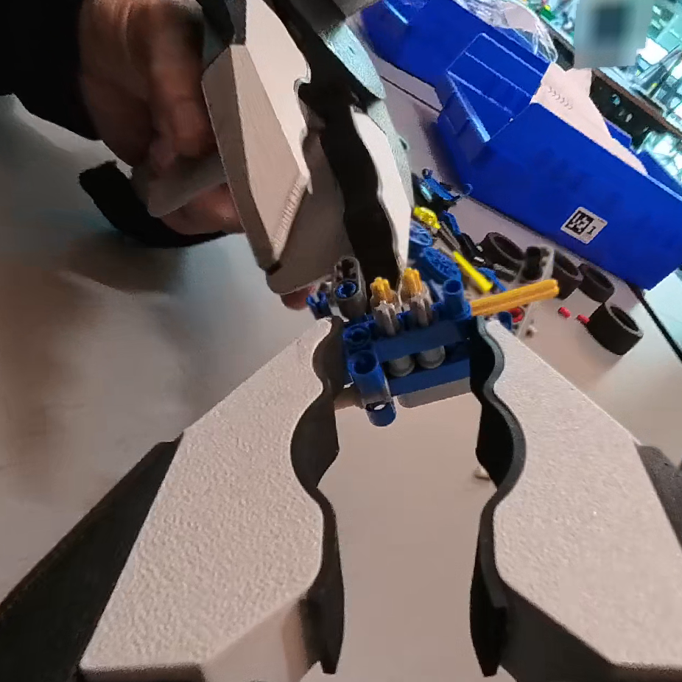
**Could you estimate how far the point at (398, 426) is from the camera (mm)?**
approx. 273 mm

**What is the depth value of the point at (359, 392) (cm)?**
approx. 14.1 cm

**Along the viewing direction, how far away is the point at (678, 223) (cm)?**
approx. 58.7 cm

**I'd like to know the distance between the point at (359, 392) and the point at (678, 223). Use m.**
approx. 0.581 m

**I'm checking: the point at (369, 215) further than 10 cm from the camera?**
yes

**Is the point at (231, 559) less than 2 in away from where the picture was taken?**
no

